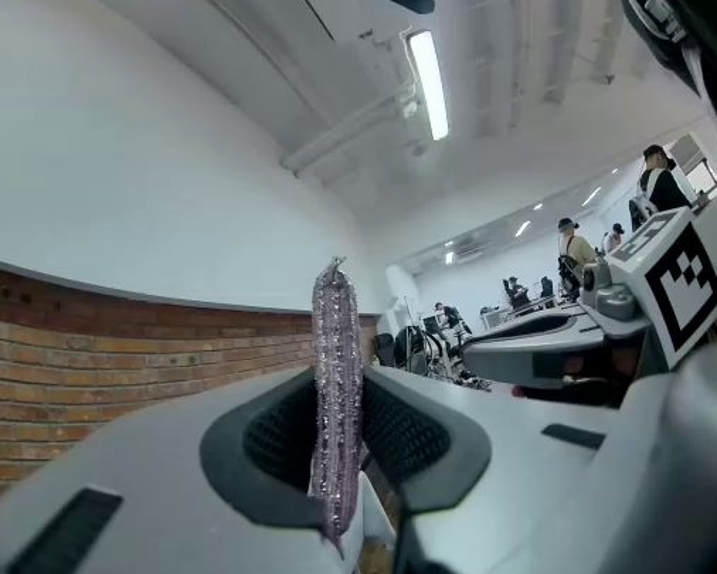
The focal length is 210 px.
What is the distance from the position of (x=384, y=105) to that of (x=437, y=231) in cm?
216.8

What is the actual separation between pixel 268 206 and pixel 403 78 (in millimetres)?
1787

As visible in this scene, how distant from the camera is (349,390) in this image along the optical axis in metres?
0.094

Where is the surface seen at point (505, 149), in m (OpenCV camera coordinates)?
(2.563, -2.250, 2.844)

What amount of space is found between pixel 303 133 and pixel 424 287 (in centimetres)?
404.5

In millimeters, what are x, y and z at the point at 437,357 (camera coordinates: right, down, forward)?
(643, 584, 1693)

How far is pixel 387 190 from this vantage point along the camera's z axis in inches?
130.05

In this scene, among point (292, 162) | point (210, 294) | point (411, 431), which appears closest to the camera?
point (411, 431)

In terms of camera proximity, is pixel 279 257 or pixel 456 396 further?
pixel 279 257

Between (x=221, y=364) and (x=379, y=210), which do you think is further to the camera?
(x=379, y=210)

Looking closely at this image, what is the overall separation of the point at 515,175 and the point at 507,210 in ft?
2.151

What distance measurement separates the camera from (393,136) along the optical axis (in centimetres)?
217.3

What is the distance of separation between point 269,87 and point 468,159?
3.189m

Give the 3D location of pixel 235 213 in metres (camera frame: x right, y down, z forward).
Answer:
(-0.714, -0.423, 1.076)

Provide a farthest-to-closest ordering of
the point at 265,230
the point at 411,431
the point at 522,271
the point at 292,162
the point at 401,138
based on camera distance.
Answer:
the point at 522,271 > the point at 401,138 > the point at 292,162 > the point at 265,230 > the point at 411,431

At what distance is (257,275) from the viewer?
3.706 ft

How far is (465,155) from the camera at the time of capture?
304.2 centimetres

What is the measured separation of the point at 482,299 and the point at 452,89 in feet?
13.693

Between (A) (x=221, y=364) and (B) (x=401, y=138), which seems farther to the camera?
(B) (x=401, y=138)

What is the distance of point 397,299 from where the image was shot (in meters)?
3.477

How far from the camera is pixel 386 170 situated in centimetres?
279.2

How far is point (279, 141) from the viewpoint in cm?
185.0

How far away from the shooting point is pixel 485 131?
252.8 centimetres
